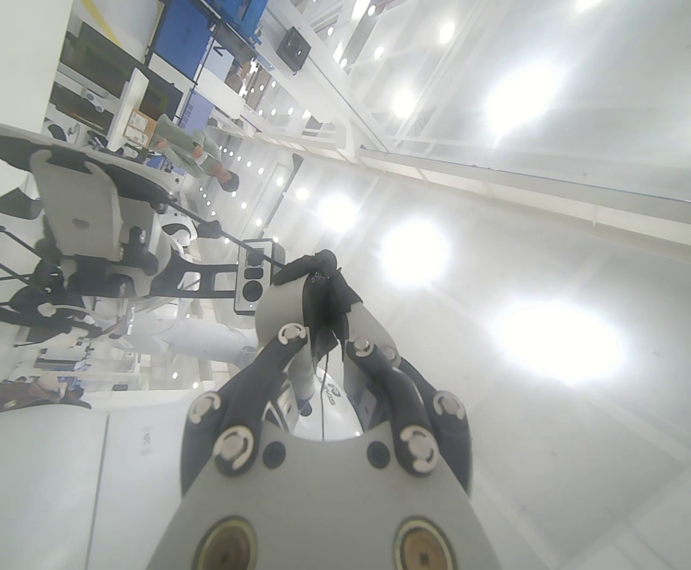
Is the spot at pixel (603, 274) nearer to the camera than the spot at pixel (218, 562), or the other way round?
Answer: spot at pixel (218, 562)
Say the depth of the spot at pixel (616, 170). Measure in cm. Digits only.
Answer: 170
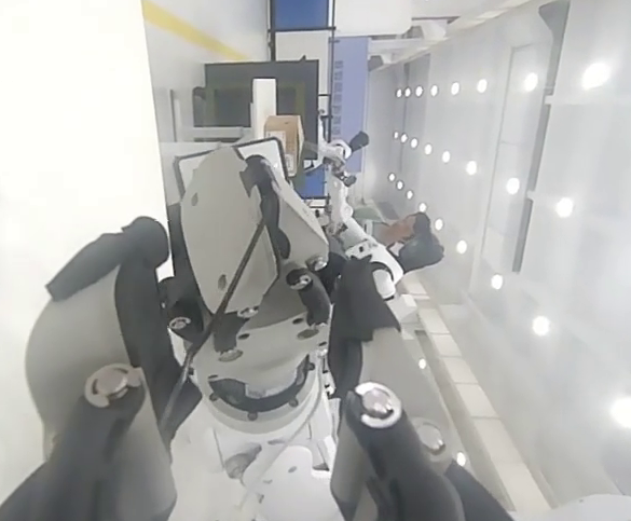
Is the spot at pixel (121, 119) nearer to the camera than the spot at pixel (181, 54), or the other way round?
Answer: spot at pixel (121, 119)
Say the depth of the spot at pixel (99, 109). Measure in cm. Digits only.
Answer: 48
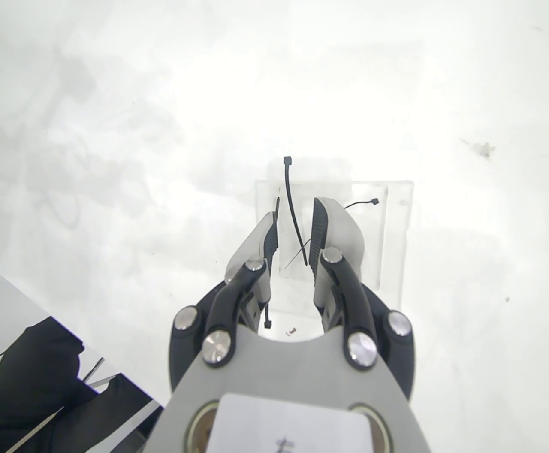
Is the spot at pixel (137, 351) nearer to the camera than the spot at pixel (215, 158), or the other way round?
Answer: spot at pixel (215, 158)
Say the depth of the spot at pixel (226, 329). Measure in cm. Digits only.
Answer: 6
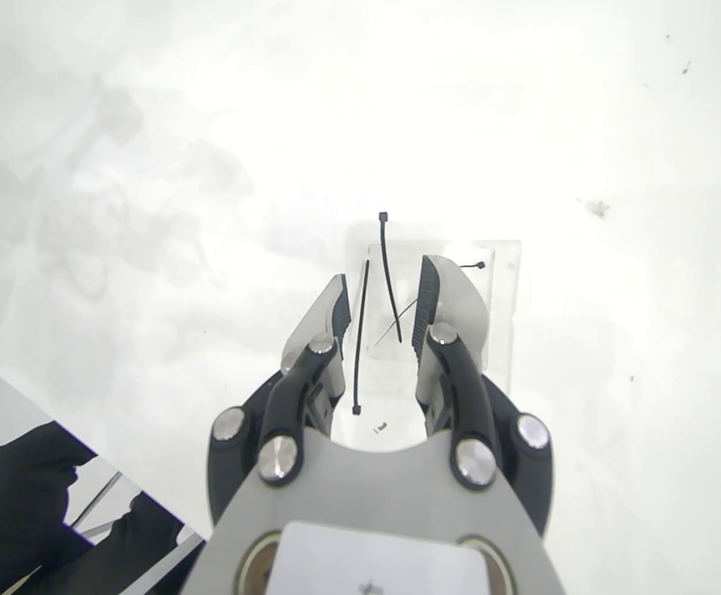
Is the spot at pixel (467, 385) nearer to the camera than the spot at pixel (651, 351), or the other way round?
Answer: spot at pixel (467, 385)
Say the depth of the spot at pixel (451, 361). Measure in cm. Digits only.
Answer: 8
